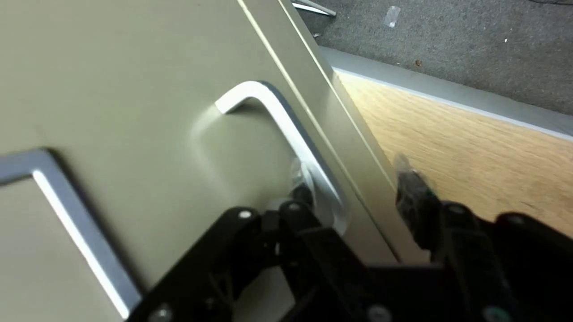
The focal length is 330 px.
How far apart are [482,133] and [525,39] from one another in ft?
3.218

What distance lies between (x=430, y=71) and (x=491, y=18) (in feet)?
0.775

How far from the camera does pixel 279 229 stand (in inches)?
4.69

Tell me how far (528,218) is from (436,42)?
3.935 ft

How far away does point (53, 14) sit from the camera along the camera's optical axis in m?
0.127

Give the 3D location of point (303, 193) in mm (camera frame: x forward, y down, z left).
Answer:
(140, 14, -6)

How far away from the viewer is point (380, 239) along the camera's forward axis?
0.264 meters

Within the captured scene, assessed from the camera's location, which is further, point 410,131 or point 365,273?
point 410,131

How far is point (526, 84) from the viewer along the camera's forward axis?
107.5 cm

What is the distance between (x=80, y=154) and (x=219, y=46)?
120mm

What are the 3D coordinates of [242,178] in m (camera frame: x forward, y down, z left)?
(0.169, 0.009, 0.024)

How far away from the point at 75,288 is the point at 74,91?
7.0cm

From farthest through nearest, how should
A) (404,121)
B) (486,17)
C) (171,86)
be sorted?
(486,17), (404,121), (171,86)

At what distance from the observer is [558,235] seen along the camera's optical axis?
0.108 m

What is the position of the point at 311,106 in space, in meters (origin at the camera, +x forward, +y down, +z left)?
(0.276, -0.045, -0.019)

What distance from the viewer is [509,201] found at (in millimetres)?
338

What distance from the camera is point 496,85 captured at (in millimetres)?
1108

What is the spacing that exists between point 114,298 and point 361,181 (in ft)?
0.733

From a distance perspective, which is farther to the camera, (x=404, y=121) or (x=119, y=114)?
(x=404, y=121)

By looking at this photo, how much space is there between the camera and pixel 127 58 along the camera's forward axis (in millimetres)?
146

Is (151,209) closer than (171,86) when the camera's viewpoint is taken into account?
Yes

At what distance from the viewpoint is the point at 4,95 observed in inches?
4.09

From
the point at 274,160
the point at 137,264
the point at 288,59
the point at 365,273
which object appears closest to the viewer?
the point at 365,273
